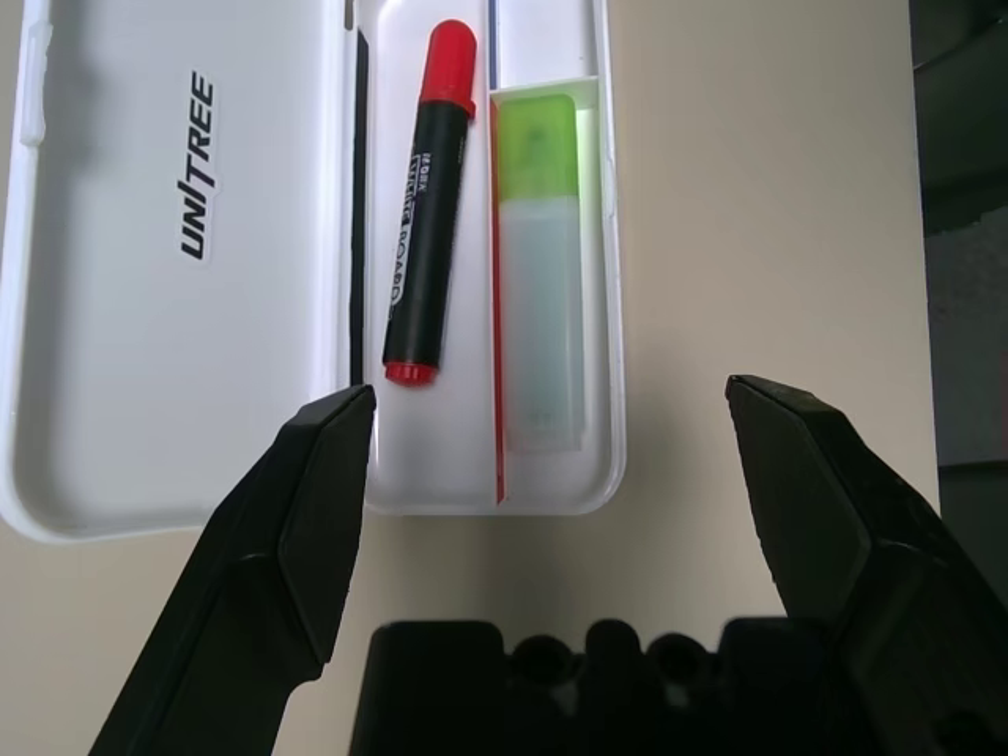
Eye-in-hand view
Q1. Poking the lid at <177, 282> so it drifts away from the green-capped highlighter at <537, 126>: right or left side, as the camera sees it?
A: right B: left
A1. A: right

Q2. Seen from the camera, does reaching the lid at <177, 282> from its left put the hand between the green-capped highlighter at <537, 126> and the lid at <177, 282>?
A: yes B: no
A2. B: no

